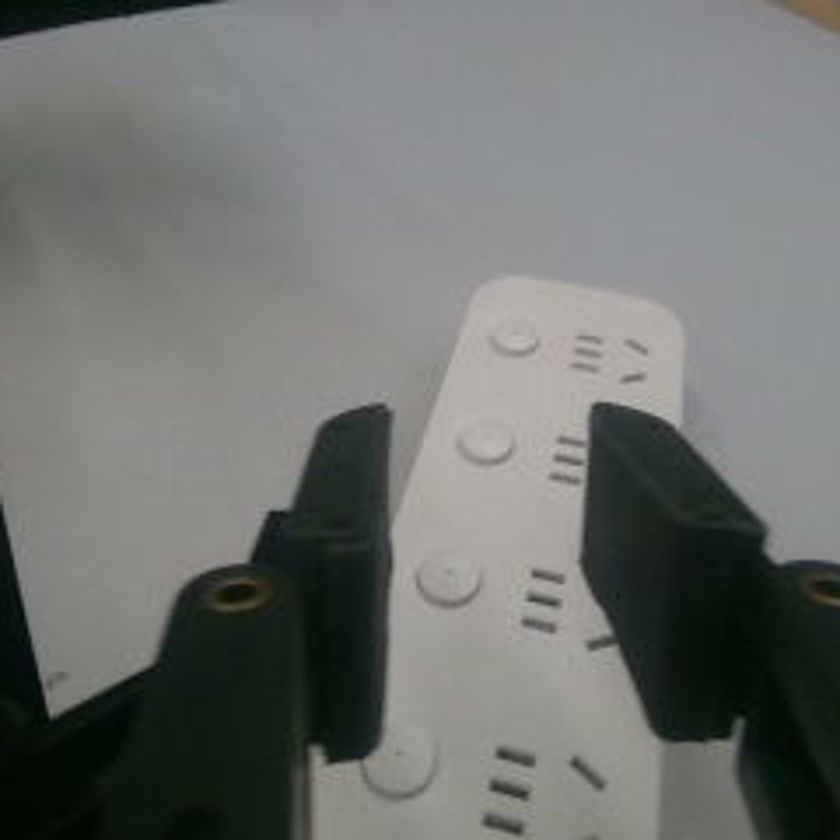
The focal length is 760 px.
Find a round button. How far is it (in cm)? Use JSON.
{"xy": [400, 761], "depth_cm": 14.7}
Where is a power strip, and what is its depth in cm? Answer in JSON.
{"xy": [519, 754], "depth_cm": 15.0}
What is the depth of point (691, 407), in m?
0.26
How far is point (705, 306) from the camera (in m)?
0.29
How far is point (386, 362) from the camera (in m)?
0.27
